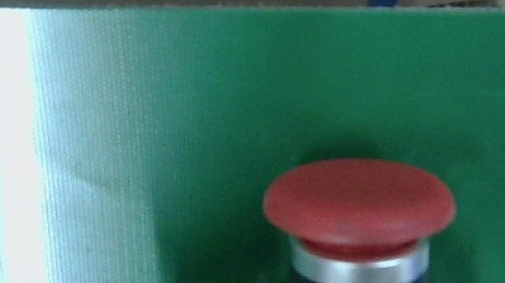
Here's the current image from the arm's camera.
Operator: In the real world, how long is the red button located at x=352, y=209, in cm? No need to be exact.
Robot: 4 centimeters.
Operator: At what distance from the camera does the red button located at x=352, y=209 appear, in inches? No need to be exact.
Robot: 5 inches.
